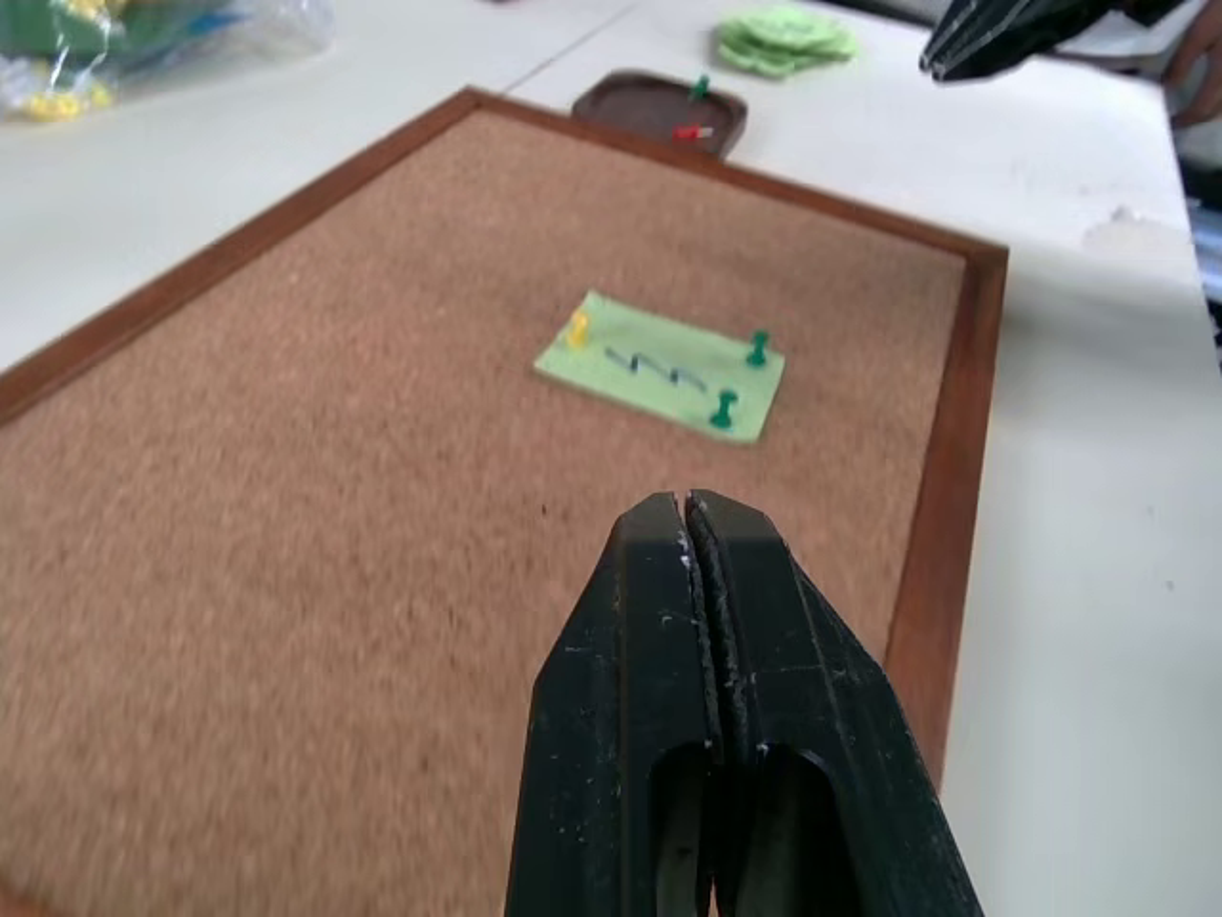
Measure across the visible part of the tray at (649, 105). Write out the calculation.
Real span ≈ 9.0 cm
Endpoints: (590, 89), (741, 130)
Span in the image = √((741 - 590)² + (130 - 89)²) = 156 px
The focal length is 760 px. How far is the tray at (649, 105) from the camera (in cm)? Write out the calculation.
Depth = focal length × real span / span in the image = 760 × 9.0 / 156 = 43.8 cm
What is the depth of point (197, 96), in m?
0.393
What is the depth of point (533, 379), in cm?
26.0
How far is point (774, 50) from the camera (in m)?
0.522
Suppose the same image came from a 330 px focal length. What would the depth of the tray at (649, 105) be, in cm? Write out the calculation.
Depth = focal length × real span / span in the image = 330 × 9.0 / 156 = 19.0 cm
